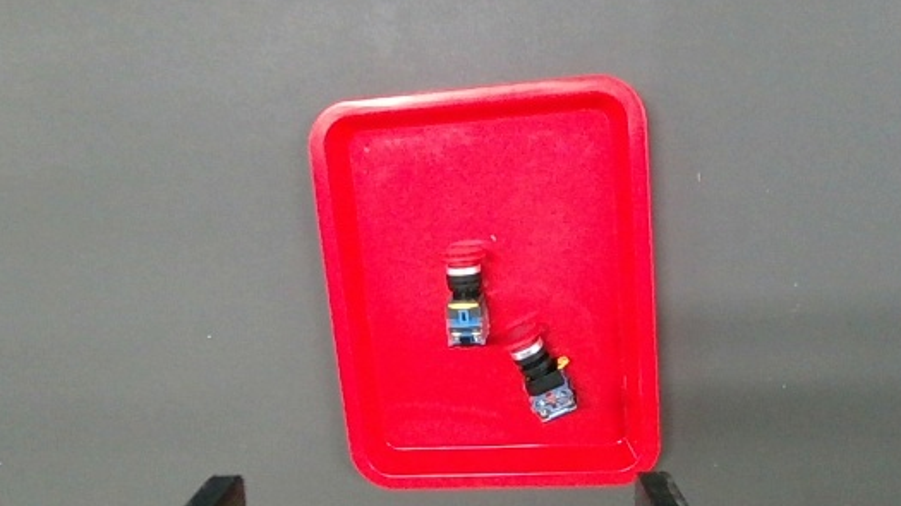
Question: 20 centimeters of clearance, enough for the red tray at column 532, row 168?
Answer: nope

